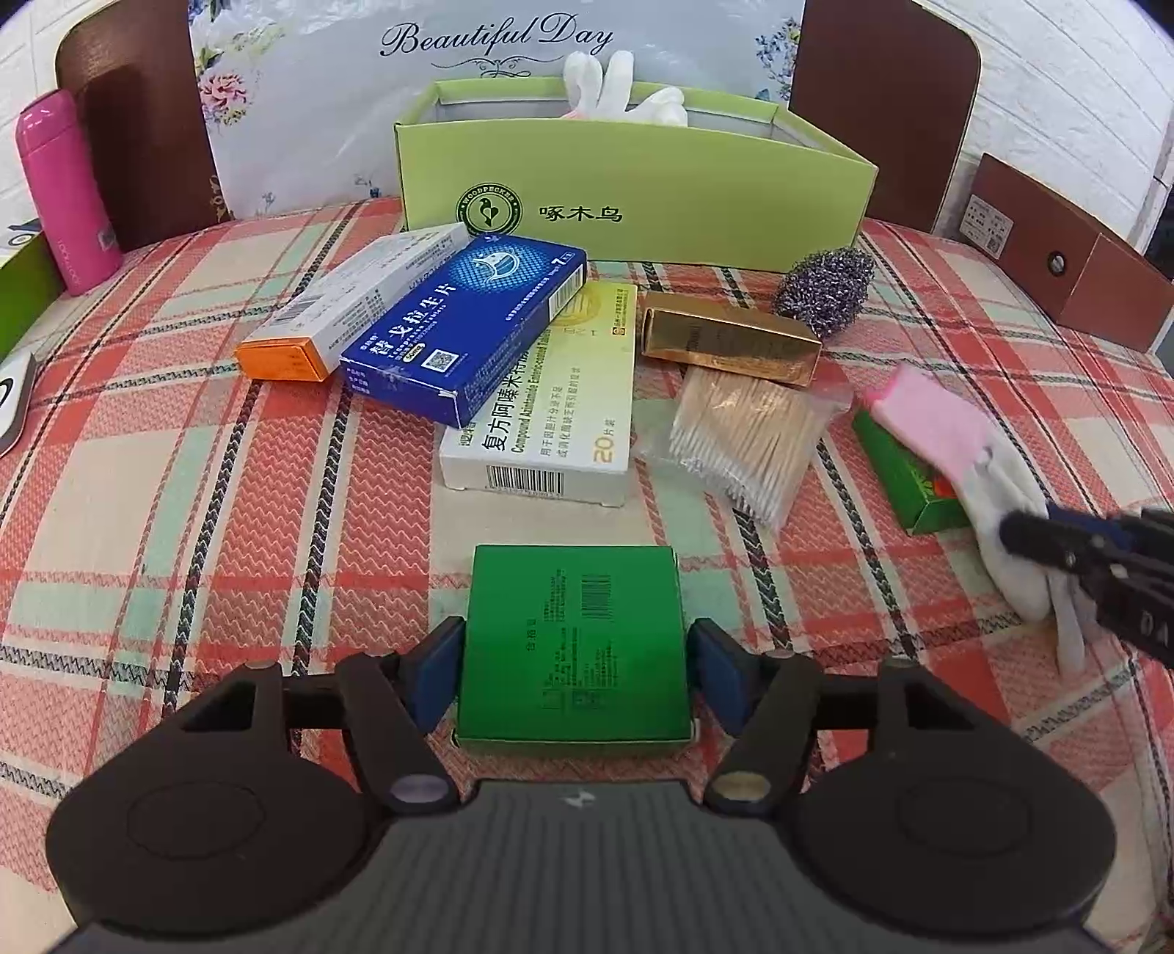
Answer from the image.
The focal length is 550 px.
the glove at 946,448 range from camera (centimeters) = 18.7
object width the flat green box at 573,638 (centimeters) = 5.6
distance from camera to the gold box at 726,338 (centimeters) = 22.5
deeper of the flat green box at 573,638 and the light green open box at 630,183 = light green open box
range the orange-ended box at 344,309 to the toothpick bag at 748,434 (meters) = 0.170
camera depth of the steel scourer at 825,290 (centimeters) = 25.3
